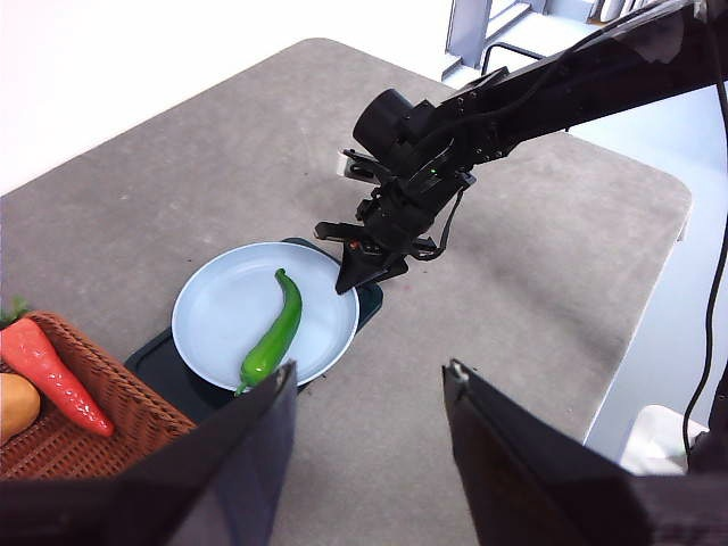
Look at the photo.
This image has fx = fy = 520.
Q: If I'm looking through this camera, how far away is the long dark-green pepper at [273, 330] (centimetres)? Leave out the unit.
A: 56.4
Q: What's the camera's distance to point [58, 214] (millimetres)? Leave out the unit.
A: 695
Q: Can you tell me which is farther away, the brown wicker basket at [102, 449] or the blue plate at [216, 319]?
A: blue plate
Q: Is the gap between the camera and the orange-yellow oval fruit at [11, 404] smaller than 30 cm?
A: No.
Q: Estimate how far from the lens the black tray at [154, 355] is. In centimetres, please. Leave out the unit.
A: 55.8
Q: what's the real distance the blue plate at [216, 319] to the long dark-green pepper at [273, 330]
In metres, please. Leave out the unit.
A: 0.075
